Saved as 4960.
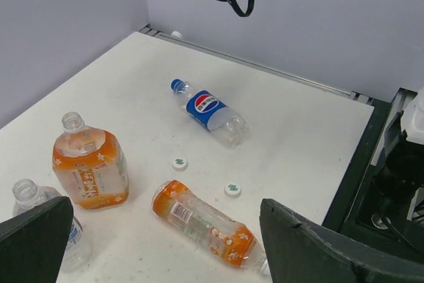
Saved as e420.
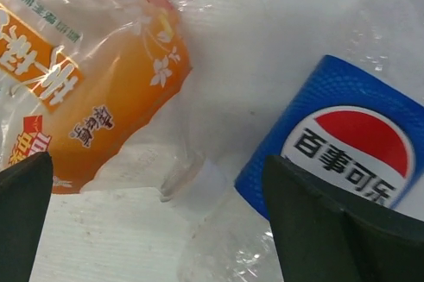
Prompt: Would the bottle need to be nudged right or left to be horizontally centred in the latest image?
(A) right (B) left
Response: (B) left

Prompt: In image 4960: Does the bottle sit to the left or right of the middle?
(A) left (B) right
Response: (A) left

